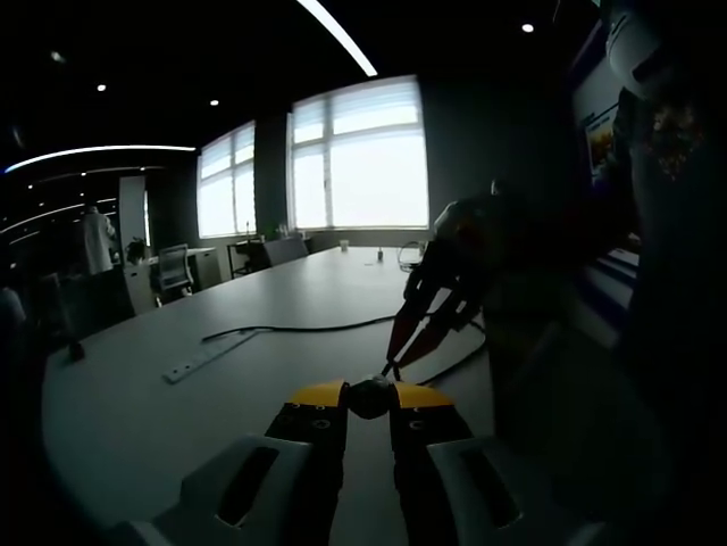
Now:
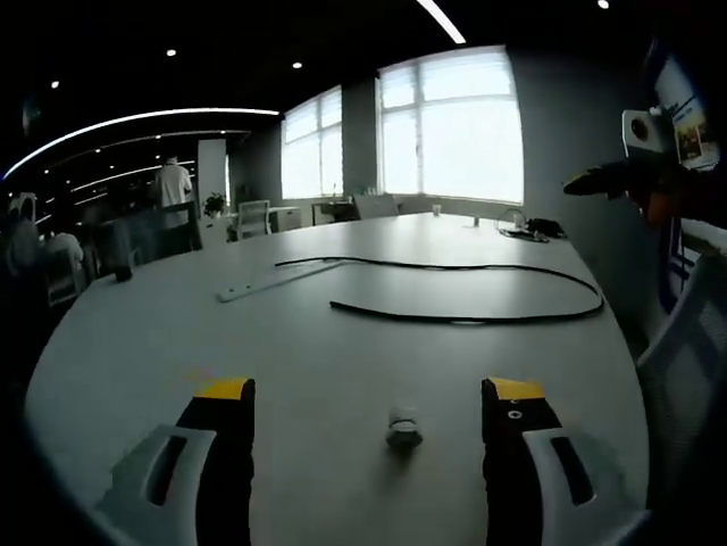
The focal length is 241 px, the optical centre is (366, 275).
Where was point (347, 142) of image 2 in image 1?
[258, 179]
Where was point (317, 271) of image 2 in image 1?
[240, 342]
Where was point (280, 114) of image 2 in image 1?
[196, 150]
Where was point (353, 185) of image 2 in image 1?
[266, 222]
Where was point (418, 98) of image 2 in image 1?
[327, 132]
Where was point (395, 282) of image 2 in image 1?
[300, 349]
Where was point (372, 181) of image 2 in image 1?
[283, 217]
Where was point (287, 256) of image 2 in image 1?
[214, 326]
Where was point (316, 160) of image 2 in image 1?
[230, 198]
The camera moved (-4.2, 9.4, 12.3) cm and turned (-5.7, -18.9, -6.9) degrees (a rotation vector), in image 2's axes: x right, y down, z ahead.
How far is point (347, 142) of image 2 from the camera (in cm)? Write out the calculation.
Same point in image 1: (258, 179)
Lens distortion: too large to triangulate
Estimated depth ≈ 324.3 cm
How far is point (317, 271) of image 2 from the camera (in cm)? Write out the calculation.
Same point in image 1: (240, 342)
Lens distortion: too large to triangulate
Estimated depth ≈ 50.0 cm
